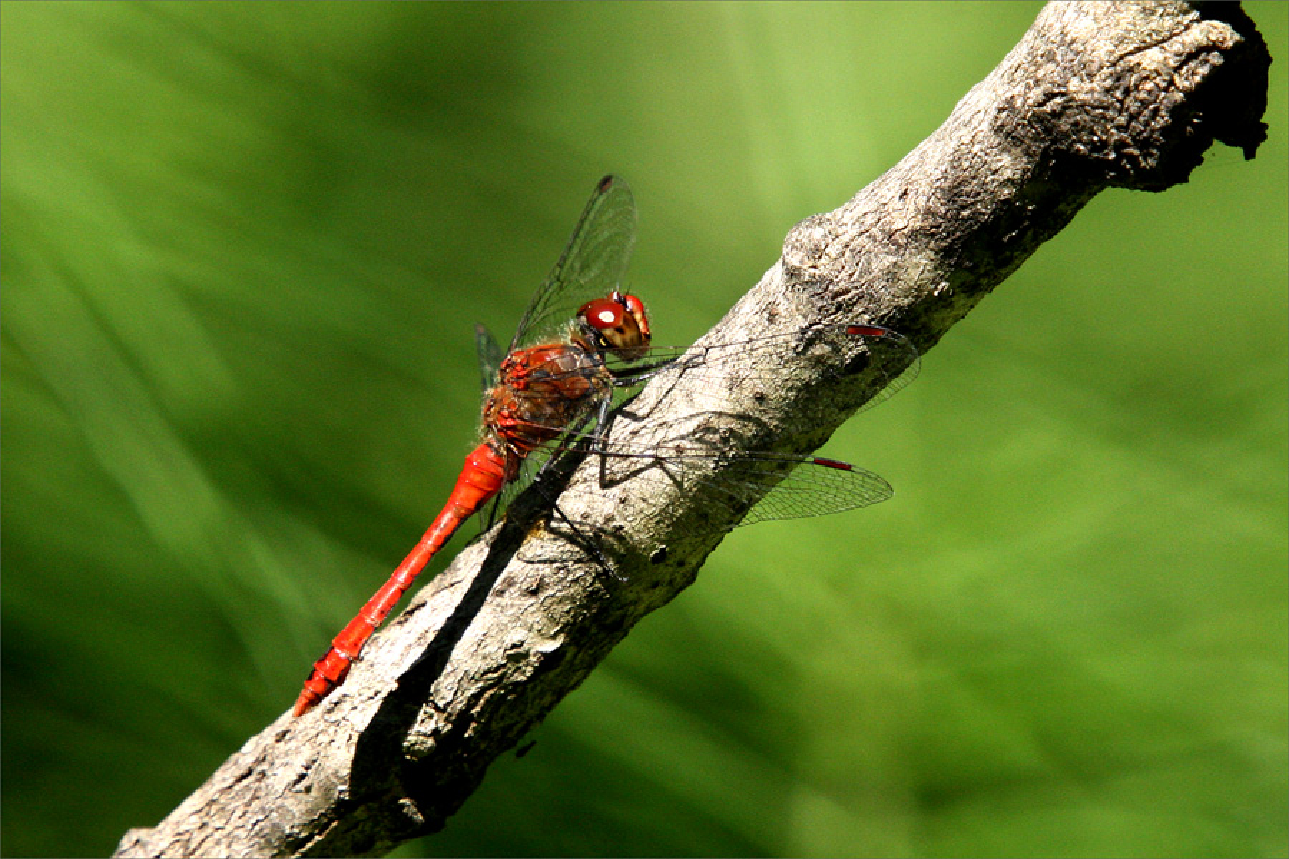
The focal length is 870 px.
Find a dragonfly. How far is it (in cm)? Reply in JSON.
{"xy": [603, 372], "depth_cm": 5.7}
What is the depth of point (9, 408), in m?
0.053
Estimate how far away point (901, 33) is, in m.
0.056
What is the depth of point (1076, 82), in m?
0.032
